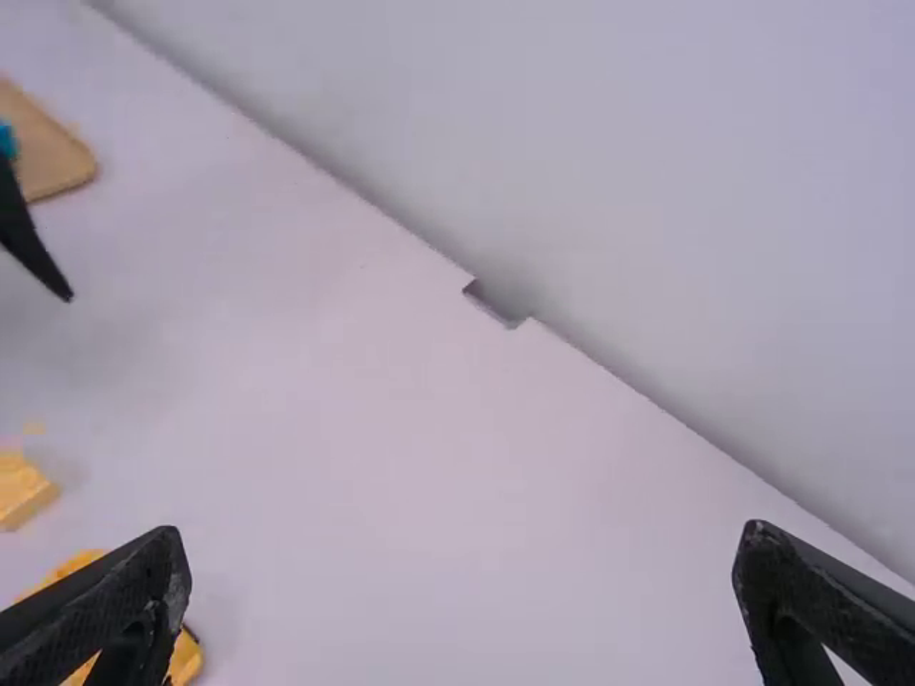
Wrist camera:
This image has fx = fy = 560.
- the small yellow plastic block located at column 26, row 492 side relative to gripper (left/right): left
